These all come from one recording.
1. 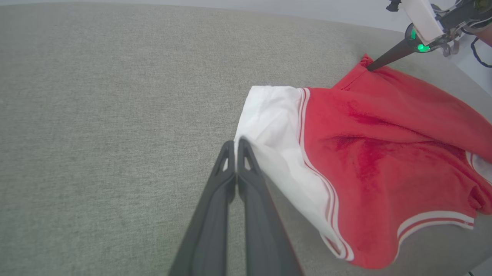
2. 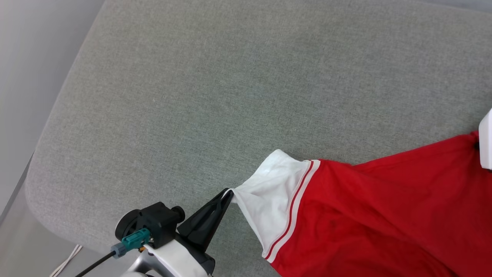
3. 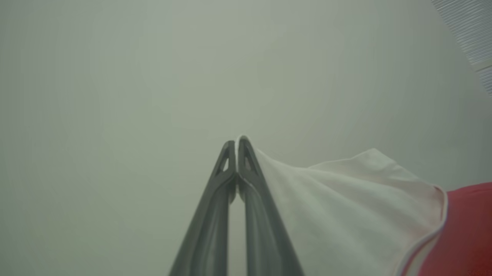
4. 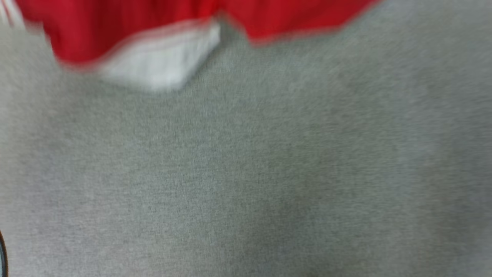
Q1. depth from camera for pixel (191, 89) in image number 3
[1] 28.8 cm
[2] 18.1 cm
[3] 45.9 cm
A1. [3]

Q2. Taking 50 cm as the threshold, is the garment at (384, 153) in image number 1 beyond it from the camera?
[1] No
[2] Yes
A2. [1]

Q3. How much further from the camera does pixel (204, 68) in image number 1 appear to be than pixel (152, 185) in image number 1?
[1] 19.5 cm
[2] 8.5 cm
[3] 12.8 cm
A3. [2]

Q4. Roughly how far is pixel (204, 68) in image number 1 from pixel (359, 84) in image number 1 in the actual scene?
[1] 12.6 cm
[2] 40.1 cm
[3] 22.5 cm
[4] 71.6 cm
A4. [3]

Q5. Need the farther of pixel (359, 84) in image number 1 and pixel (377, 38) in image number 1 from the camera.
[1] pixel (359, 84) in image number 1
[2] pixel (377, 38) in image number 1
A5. [2]

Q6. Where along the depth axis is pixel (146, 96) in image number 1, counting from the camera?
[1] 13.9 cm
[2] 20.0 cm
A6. [2]

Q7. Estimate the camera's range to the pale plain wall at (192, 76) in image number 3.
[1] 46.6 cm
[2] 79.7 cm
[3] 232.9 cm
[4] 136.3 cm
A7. [1]

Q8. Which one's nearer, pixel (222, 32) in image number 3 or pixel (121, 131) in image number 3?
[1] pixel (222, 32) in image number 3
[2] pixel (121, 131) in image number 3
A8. [2]

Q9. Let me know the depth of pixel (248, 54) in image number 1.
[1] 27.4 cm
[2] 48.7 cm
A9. [1]

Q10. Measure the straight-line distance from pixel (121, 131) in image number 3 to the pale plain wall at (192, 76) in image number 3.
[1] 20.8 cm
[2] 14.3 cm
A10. [1]

